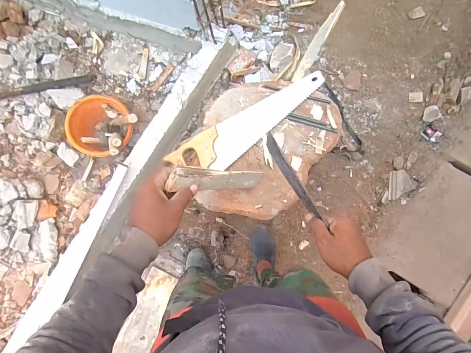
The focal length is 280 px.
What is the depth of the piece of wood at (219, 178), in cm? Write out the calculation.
Edges: (167, 179), (262, 175)
Physical size ≈ 20.5 cm
Size in the image = √((262 - 167)² + (179 - 175)²) = 95 px
Depth = focal length × physical size / size in the image = 280 × 20.5 / 95 = 60.4 cm
